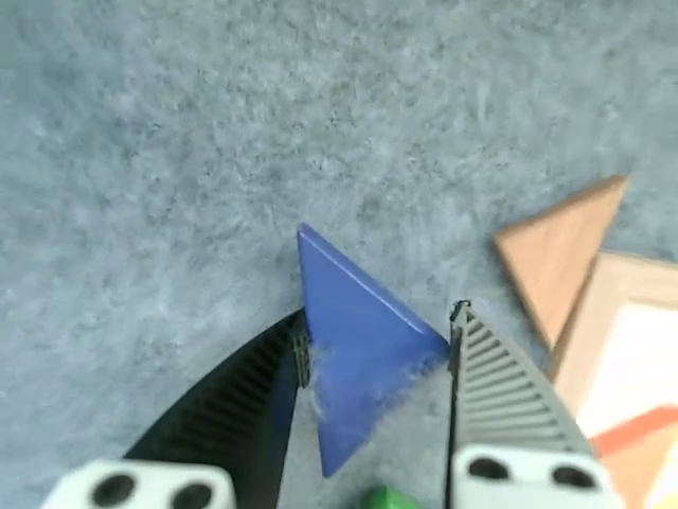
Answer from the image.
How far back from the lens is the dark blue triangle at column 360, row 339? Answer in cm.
12.3 cm
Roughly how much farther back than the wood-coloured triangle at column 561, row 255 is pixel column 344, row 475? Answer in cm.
3.1 cm
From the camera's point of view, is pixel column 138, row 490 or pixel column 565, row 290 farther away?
pixel column 565, row 290
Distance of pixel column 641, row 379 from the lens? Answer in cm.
13.6 cm
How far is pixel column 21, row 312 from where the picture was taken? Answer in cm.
13.6 cm
